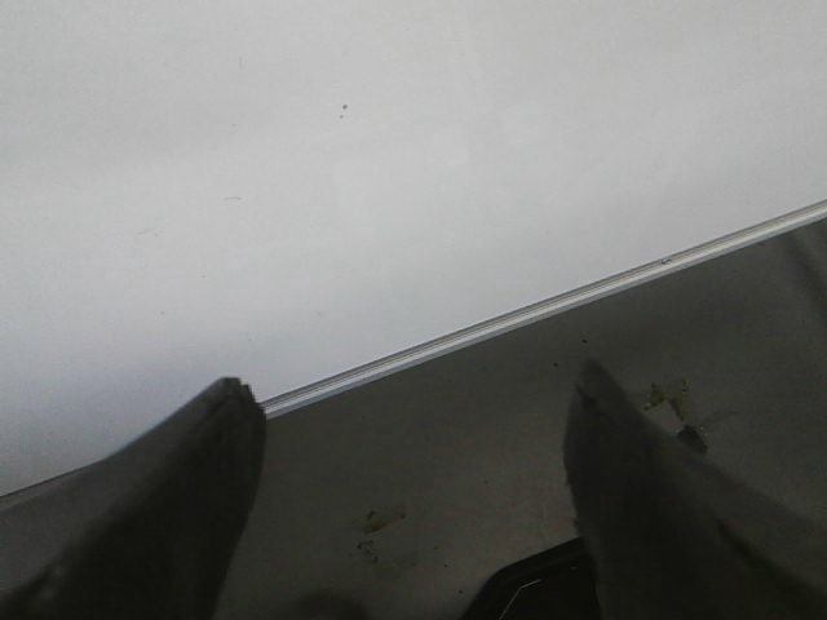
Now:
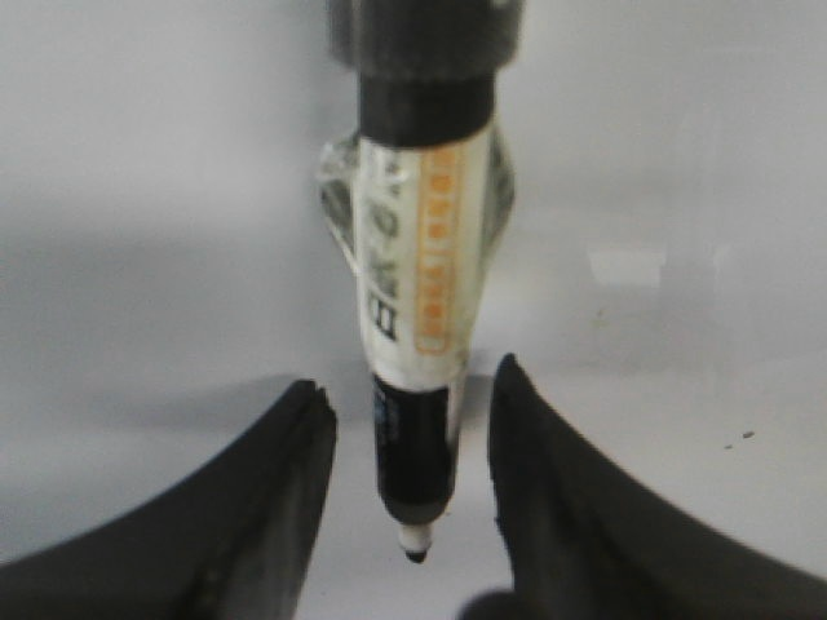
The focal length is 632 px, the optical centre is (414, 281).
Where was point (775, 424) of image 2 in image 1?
[343, 104]
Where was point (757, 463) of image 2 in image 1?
[349, 128]
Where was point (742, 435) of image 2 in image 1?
[333, 115]
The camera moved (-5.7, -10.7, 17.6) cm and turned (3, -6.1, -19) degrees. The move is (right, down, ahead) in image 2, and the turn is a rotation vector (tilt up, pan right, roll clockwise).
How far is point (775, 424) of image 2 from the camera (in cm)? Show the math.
In image 1: (343, 104)
Lens distortion: small
Without the rotation = (343, 104) rotated by (-3, 6.1, 19) degrees = (465, 137)
Shift in x = 465 - 775 = -310 px
Pixels from centre = 465 - 414 = 51 px
Depth = (focal length * move right - pixels from centre * move ahead) / shift = (632 * (-5.7) - 51 * 17.6) / (-310) = (-3602.4 - 897.6) / (-310) = -4500 / (-310) = 14.5 cm
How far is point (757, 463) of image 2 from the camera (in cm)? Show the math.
In image 1: (349, 128)
Lens distortion: small
Without the rotation = (349, 128) rotated by (-3, 6.1, 19) degrees = (463, 161)
Shift in y = 161 - 463 = -302 px
Pixels from centre = 161 - 281 = -120 px
Depth = (focal length * move down - pixels from centre * move ahead) / shift = (632 * (-10.7) - (-120) * 17.6) / (-302) = (-6762.4 - (-2112)) / (-302) = -4650.4 / (-302) = 15.4 cm
